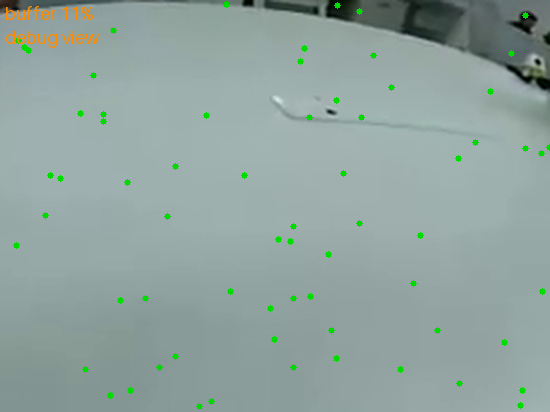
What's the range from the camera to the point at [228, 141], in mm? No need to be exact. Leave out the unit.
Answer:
327
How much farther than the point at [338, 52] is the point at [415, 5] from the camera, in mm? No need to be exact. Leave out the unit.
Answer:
936
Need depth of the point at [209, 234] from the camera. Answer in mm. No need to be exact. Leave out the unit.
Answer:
231
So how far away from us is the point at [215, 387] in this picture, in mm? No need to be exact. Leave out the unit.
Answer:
155
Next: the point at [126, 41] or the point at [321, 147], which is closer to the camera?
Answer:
point at [321, 147]
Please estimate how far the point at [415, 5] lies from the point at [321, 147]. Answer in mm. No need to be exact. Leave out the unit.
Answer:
1568
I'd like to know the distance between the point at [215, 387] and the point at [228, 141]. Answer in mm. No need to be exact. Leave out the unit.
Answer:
207
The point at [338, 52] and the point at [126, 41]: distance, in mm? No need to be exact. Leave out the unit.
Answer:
317
